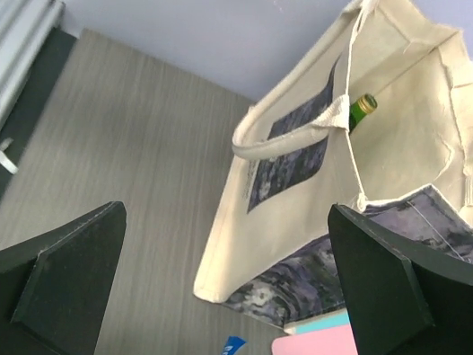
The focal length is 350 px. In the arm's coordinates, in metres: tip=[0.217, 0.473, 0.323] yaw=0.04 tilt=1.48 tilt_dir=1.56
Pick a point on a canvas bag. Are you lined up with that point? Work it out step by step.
Canvas bag: at (302, 181)
Spot straight below the gripper: (86, 324)
Error right in the picture ≈ 0.144 m
Error up in the picture ≈ 0.118 m
Picture right, in the arm's axes = (cos(yaw), sin(yaw)) = (cos(0.04), sin(0.04)) = (0.999, 0.040)
Picture up, in the arm's axes = (-sin(yaw), cos(yaw)) = (-0.040, 0.999)
Move = error right × picture right + error up × picture up = 0.144 × (0.999, 0.040) + 0.118 × (-0.040, 0.999) = (0.139, 0.124) m
New position = tip + move = (0.217, 0.473) + (0.139, 0.124) = (0.356, 0.597) m
Distance to move = √(0.139² + 0.124²) = 0.186 m
Lined up (within 0.02 m)? 0.186 ≥ 0.02, so no
